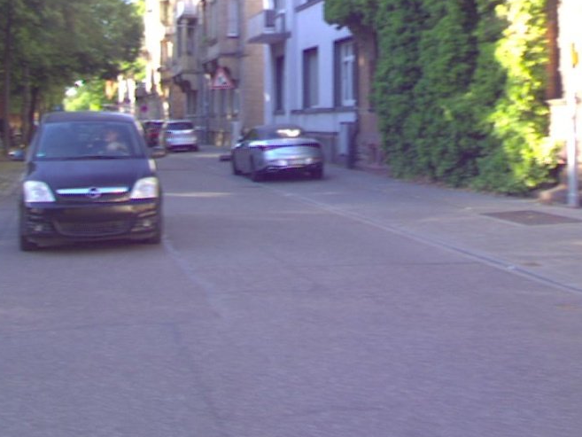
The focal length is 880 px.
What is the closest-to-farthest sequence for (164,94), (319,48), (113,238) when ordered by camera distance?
(113,238) → (319,48) → (164,94)

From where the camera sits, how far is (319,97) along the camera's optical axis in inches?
1146

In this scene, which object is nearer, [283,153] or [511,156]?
[511,156]

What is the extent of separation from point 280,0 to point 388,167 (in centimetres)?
1449

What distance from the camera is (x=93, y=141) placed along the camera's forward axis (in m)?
11.7

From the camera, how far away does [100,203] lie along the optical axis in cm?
979

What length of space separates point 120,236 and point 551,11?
29.4 ft

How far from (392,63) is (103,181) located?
1200 centimetres

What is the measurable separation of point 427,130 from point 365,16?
617 cm

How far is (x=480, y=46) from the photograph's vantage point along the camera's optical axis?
53.9ft

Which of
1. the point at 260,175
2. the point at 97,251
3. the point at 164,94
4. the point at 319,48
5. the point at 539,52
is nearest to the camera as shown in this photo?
the point at 97,251

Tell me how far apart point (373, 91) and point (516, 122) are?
22.8 ft

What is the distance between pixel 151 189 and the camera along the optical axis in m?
10.2

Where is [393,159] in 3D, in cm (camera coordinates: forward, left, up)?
(2129, -249, 140)

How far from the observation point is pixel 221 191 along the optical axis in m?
16.4

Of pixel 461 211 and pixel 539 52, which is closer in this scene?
pixel 461 211

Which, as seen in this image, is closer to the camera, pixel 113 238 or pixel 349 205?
pixel 113 238

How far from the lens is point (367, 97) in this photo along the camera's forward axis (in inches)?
944

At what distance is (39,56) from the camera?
50237 mm

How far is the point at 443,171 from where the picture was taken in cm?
1886

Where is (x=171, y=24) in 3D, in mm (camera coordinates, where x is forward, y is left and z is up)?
(59796, 8178, 12932)

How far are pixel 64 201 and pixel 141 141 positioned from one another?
142cm

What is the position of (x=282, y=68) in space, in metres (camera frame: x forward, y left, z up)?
(35.42, 0.35, 5.89)
